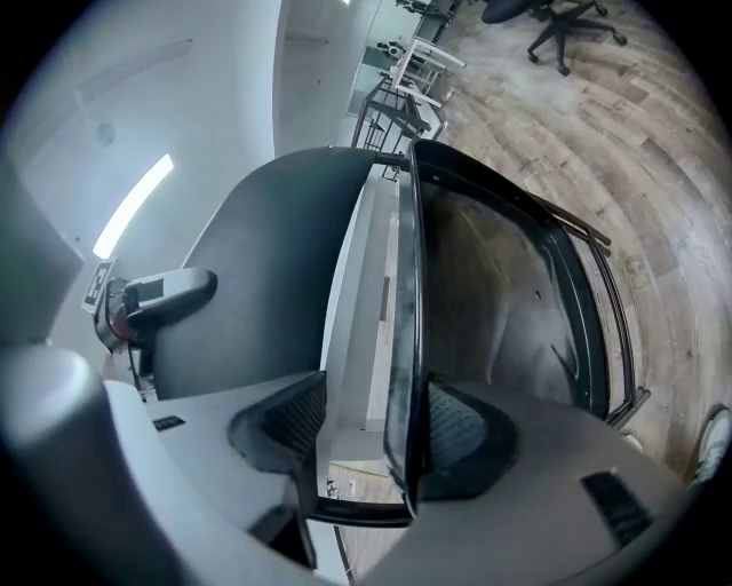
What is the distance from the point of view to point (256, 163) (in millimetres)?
2308

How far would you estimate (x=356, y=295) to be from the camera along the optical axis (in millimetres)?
234

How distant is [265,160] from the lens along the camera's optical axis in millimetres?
2295

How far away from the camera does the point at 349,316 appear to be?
0.221 metres

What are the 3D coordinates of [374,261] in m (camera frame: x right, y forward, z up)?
(0.013, 0.278, 0.043)

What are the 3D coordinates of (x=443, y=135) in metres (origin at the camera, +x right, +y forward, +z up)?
(0.907, 1.542, 1.798)

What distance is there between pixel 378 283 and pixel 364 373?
137 millimetres

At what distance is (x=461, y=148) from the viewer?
3.917ft

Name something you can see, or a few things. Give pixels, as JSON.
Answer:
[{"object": "backrest", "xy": [275, 263]}]

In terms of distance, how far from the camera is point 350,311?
0.224m

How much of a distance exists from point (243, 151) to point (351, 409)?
3660mm

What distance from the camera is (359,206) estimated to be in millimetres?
271

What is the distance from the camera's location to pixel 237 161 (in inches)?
86.28
